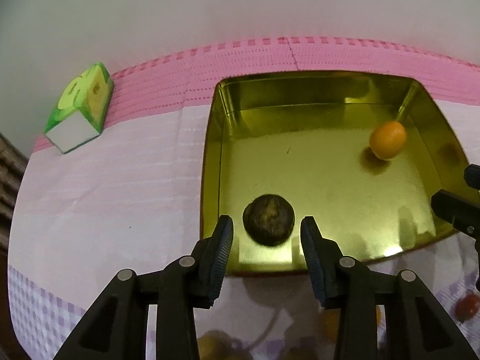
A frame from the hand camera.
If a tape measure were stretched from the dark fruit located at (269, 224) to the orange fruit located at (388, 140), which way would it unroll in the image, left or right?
Right

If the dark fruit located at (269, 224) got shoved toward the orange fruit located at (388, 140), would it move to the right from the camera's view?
Yes

